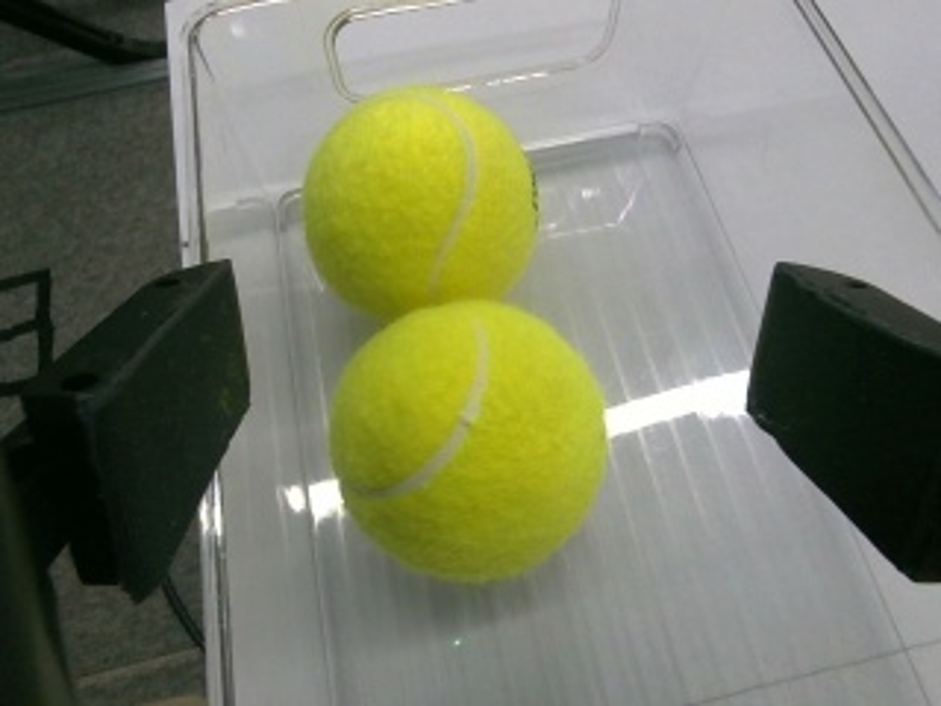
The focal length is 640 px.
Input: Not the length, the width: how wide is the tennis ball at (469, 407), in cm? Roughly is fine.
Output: 6
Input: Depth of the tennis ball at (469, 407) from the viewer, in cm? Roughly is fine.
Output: 13
